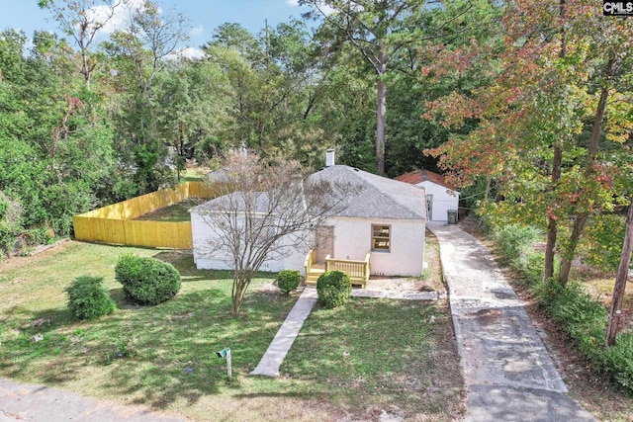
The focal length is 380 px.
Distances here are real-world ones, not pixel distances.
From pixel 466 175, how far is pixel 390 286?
15.3ft

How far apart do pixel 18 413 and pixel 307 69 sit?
80.1ft

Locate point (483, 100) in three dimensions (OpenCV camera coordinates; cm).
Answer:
(549, -365, 1241)

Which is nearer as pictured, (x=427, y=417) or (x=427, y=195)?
(x=427, y=417)

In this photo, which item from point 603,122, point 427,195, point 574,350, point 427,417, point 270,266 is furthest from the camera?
point 427,195

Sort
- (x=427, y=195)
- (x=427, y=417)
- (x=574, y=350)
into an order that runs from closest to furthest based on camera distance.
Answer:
(x=427, y=417) → (x=574, y=350) → (x=427, y=195)

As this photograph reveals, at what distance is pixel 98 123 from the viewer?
20.7 meters

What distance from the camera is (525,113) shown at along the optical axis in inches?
384

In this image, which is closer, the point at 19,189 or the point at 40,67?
the point at 19,189

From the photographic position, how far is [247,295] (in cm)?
1297

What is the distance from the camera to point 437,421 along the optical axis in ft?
21.2

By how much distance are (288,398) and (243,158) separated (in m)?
9.32

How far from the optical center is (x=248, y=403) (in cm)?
703

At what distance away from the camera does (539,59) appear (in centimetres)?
967

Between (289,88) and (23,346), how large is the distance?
68.2 ft

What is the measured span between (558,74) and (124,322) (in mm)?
12941

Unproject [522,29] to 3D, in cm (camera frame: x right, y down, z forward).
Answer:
(605, -534, 1105)

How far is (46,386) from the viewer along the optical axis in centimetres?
766

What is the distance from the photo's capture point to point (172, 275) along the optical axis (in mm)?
12219

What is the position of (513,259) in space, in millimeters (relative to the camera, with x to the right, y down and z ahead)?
(7638, 1876, 14586)

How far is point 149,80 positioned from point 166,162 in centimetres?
597

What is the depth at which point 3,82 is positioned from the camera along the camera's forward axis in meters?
17.8

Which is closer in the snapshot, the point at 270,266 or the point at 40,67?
the point at 270,266
